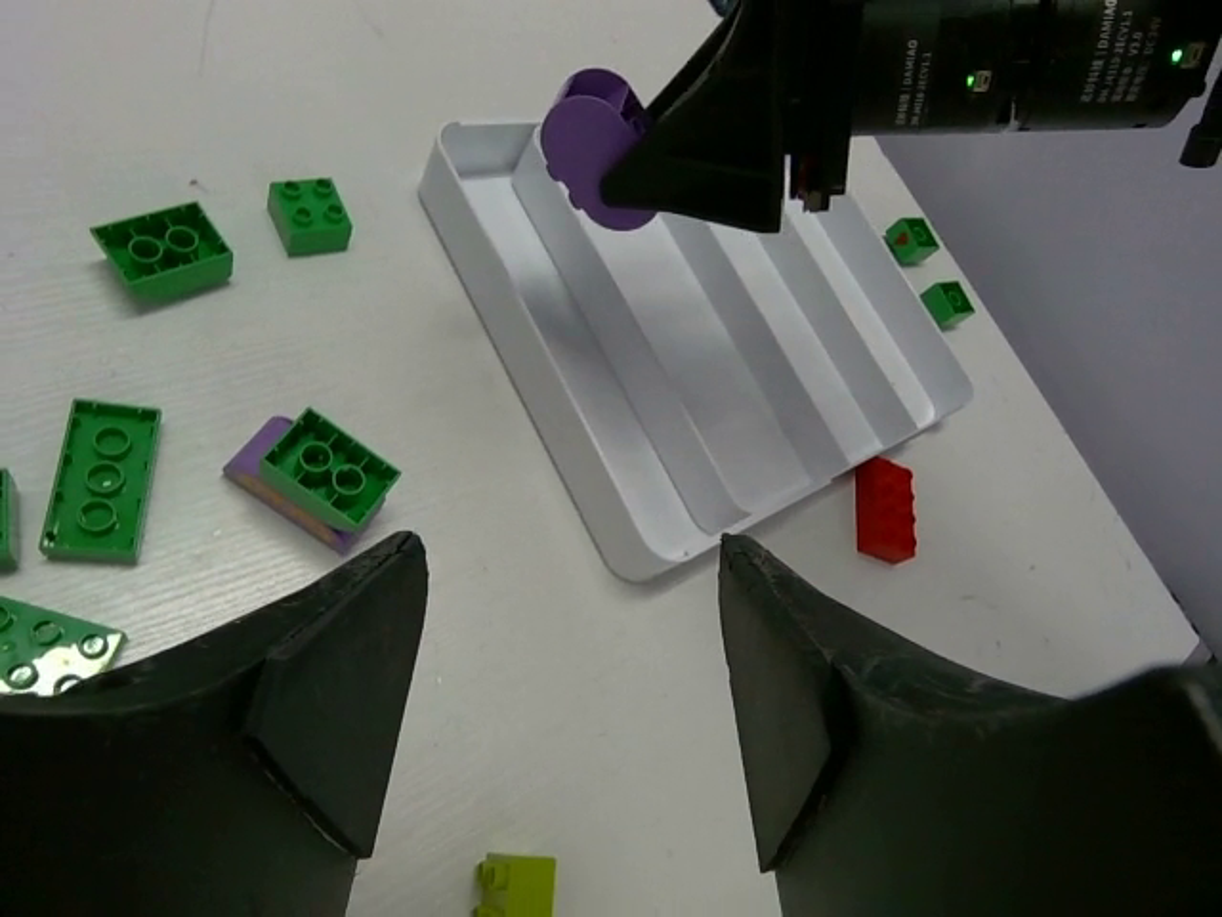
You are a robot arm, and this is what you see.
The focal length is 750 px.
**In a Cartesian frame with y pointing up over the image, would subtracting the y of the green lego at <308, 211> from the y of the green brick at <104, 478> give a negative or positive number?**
Negative

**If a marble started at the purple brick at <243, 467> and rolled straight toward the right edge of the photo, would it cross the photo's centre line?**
Yes

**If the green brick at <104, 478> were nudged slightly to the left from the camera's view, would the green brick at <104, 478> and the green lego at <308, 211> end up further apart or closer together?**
Further apart

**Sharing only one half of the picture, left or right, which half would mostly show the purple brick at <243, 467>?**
Left

